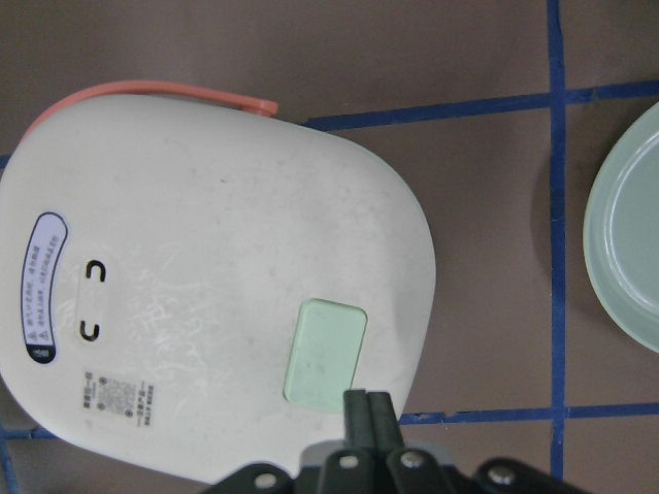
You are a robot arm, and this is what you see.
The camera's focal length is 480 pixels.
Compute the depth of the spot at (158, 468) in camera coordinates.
I'd estimate 0.208 metres.

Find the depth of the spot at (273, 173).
Roughly 0.176 metres from the viewpoint.

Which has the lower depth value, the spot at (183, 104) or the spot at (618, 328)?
It looks like the spot at (183, 104) is nearer.

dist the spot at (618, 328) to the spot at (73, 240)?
0.367 metres

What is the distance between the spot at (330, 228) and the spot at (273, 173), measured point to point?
Looks like 0.029 metres.

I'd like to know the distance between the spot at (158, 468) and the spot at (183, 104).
Straight line: 0.155 metres.

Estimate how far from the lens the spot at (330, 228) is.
It's roughly 0.177 metres from the lens.

